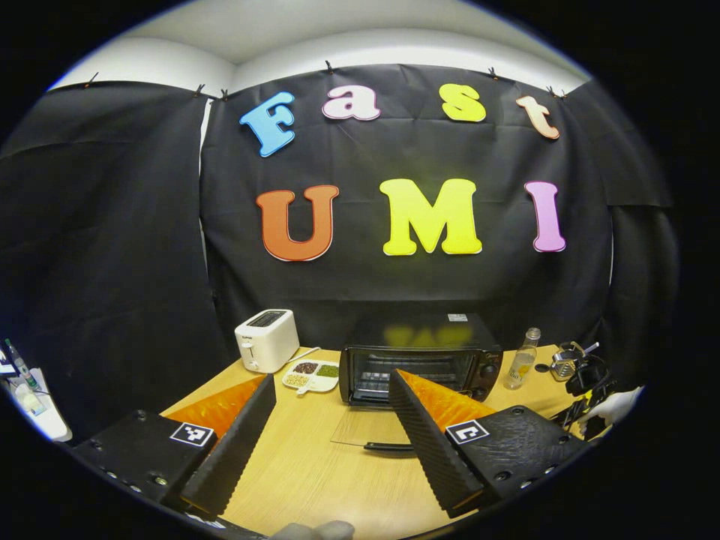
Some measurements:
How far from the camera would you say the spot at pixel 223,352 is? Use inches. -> 31 in.
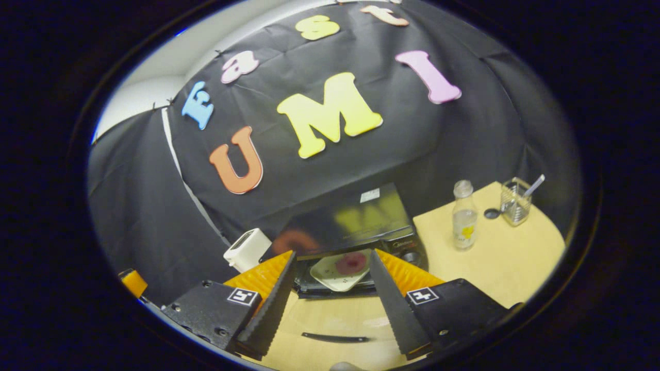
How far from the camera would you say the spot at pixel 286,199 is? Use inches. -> 28 in.
